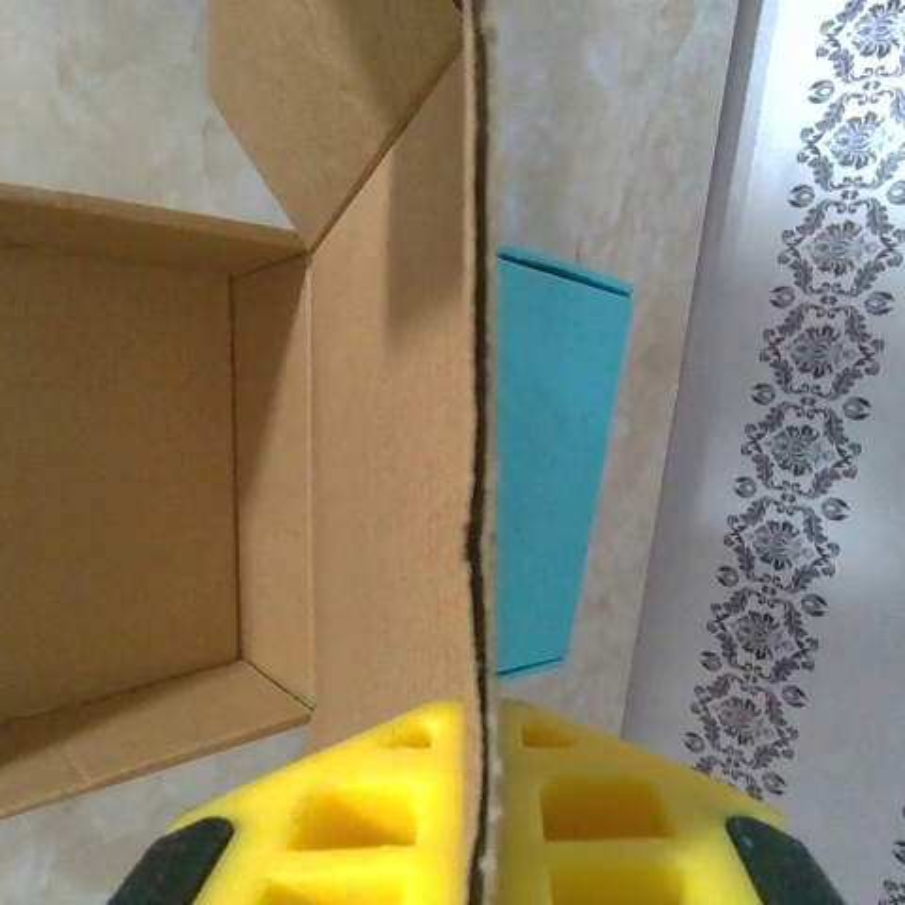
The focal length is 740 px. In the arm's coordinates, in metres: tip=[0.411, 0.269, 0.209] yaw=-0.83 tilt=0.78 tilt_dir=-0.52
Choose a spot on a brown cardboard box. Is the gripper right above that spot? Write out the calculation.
Brown cardboard box: pixel (34, 472)
Where the gripper would land: (56, 476)
Error right in the picture ≈ -0.005 m
Error up in the picture ≈ 0.002 m
Picture right, in the arm's axes = (cos(yaw), sin(yaw)) = (cos(-0.83), sin(-0.83)) = (0.675, -0.738)
Picture up, in the arm's axes = (-sin(yaw), cos(yaw)) = (0.738, 0.675)
Move = error right × picture right + error up × picture up = -0.005 × (0.675, -0.738) + 0.002 × (0.738, 0.675) = (-0.002, 0.005) m
Target = tip + move = (0.411, 0.269) + (-0.002, 0.005) = (0.409, 0.274) m
Length of the move = √((-0.002)² + 0.005²) = 0.005 m
Lined up (within 0.02 m)? 0.005 < 0.02, so yes
